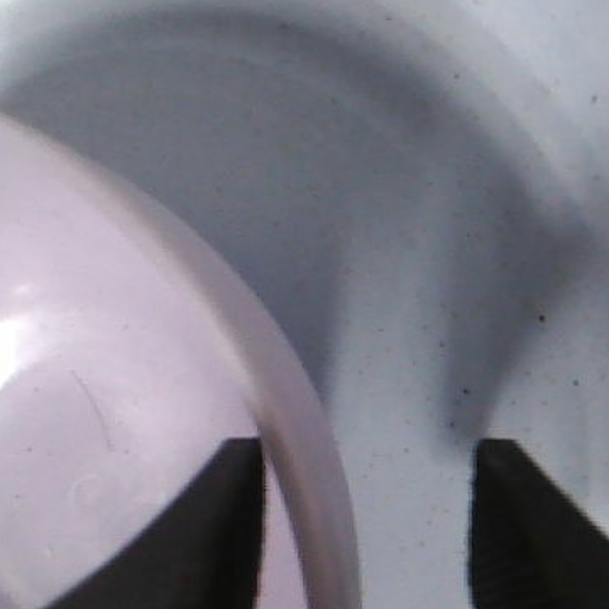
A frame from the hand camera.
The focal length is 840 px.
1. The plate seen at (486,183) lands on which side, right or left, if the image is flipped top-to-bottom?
right
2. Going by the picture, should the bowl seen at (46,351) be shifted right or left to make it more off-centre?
left
